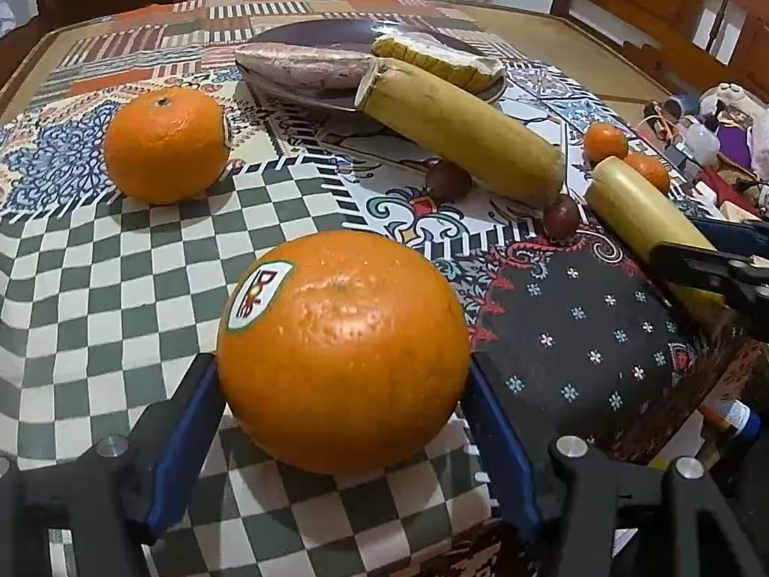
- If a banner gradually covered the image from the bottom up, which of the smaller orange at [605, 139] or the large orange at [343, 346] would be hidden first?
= the large orange
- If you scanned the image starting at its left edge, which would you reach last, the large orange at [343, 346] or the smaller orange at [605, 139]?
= the smaller orange
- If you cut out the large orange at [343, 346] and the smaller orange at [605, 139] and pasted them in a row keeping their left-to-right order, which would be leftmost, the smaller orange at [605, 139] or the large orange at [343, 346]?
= the large orange
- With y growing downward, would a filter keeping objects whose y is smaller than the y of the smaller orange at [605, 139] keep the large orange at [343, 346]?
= no
